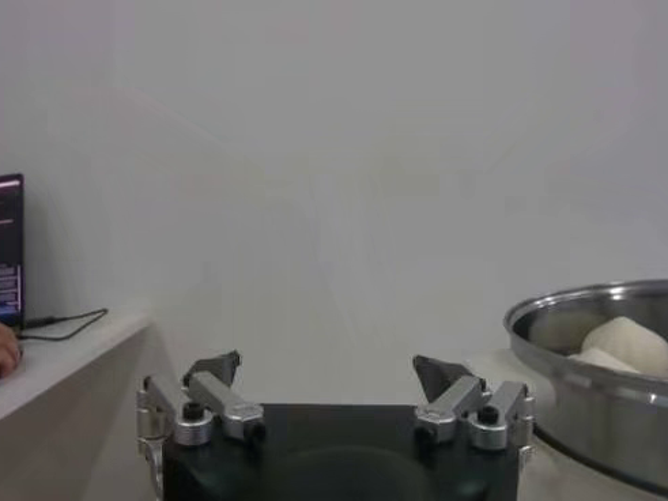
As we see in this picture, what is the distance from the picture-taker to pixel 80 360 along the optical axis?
543mm

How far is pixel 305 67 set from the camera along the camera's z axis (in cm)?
67.4

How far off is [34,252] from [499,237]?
2.488ft

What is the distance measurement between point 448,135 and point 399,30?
0.169 meters

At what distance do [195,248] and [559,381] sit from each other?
56.0 centimetres

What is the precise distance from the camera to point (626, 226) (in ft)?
2.180

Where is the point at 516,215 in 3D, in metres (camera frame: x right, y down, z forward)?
(0.269, -0.051, 0.677)

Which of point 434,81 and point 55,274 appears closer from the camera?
point 434,81

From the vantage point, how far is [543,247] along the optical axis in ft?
2.226

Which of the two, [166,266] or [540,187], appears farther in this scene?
[166,266]

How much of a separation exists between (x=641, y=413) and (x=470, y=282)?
16.69 inches

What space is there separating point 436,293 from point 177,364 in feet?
1.441

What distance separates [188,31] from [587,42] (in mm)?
582

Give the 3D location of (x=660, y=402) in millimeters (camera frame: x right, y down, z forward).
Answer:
(187, 87, 263)

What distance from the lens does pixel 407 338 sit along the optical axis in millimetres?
707

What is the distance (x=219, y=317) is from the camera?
2.376 ft

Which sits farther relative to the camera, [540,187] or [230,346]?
[230,346]

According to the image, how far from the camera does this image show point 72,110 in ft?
2.308

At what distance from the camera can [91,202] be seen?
0.717 metres

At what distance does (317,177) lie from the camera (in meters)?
0.691

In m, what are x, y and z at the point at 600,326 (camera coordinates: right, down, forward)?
(0.269, 0.076, 0.462)
